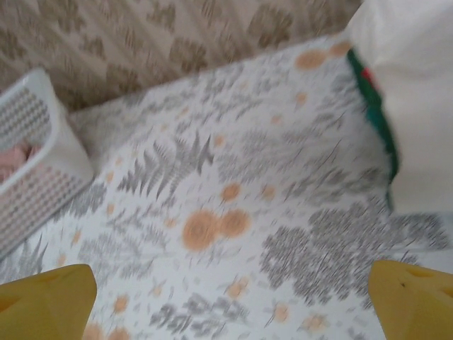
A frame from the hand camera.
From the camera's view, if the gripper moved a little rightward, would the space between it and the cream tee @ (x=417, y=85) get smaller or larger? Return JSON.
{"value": "smaller"}
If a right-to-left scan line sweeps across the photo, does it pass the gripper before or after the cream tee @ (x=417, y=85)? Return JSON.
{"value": "after"}
